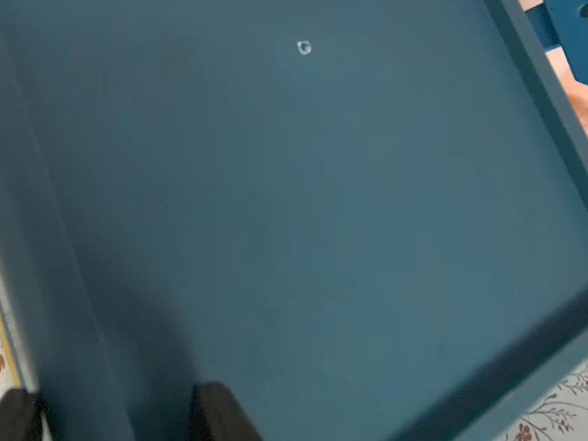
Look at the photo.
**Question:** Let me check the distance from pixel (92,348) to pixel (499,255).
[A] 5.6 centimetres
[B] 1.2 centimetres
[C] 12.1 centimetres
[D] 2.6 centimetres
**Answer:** C

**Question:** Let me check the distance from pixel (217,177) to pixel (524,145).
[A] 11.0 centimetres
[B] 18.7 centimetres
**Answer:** A

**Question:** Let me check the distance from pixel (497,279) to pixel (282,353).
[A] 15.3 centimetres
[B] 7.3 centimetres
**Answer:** B

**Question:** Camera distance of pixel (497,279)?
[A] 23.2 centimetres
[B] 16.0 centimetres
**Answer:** B

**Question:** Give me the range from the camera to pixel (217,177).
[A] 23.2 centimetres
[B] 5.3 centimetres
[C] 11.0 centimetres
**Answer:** C

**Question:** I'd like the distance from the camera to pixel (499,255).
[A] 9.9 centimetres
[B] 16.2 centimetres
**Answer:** B

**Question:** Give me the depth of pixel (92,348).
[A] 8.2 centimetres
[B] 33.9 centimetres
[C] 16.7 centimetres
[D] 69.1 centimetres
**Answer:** A

